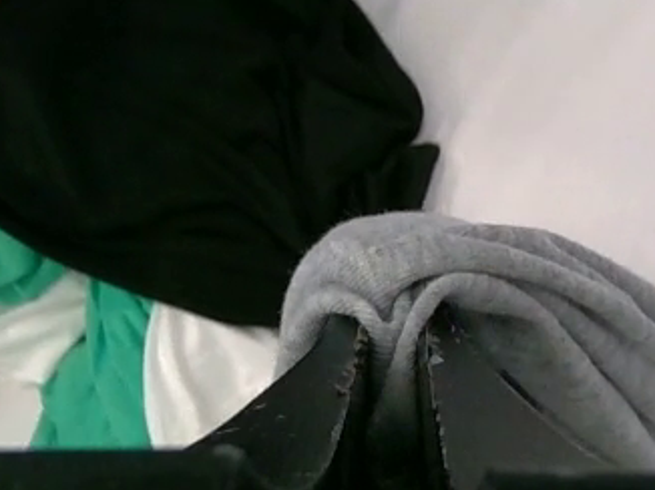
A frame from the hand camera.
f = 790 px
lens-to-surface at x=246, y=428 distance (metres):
0.085
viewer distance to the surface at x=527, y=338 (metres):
0.129
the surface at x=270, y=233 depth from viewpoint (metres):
0.432
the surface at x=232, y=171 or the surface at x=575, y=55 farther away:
surface at x=575, y=55
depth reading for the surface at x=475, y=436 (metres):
0.080
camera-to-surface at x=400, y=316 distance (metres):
0.120
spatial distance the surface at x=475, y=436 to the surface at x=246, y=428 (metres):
0.024
